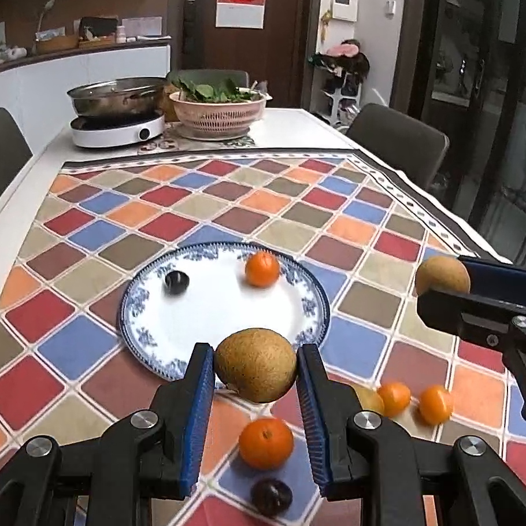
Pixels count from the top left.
**If the arm was aimed at the tangerine at pixel [262, 269] but stopped at the dark plum, on which side of its target did it miss, left or right?**
left

**Which way would a fan aimed from the dark plum at the brown pear push the air, right or left as seen by the camera?**
right

